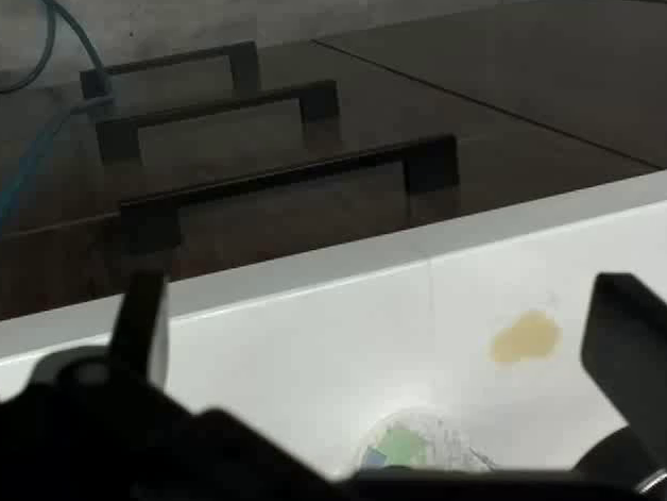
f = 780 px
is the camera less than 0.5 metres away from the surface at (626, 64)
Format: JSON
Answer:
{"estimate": false}
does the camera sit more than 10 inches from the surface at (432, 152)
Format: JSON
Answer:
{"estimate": true}
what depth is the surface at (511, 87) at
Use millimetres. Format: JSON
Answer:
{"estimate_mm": 765}
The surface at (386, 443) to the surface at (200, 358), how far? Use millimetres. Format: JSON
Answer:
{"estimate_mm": 107}
